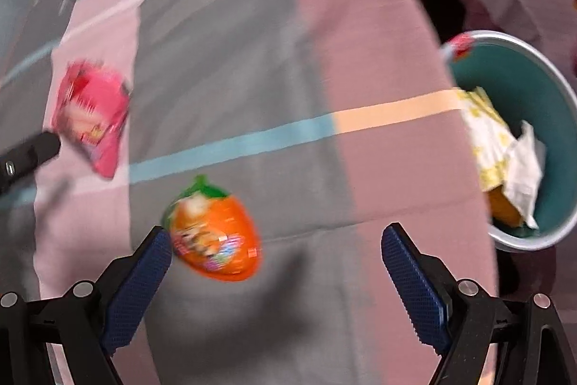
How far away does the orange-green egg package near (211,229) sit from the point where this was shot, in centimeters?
It's about 16.0 centimeters away.

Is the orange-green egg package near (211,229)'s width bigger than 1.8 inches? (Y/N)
Y.

